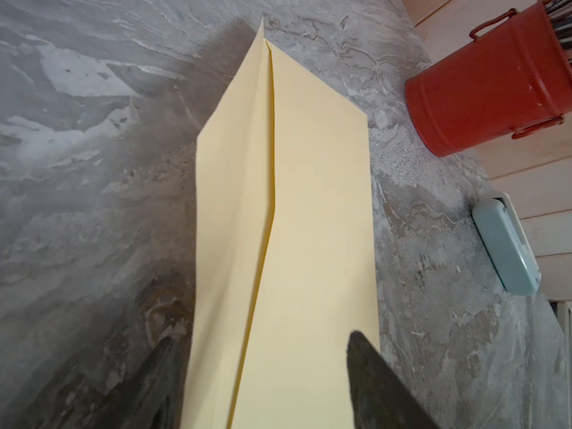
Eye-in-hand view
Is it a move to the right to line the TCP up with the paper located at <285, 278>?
yes

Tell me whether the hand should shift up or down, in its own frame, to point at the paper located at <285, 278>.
down

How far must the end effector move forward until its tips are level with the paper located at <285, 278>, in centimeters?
5.2

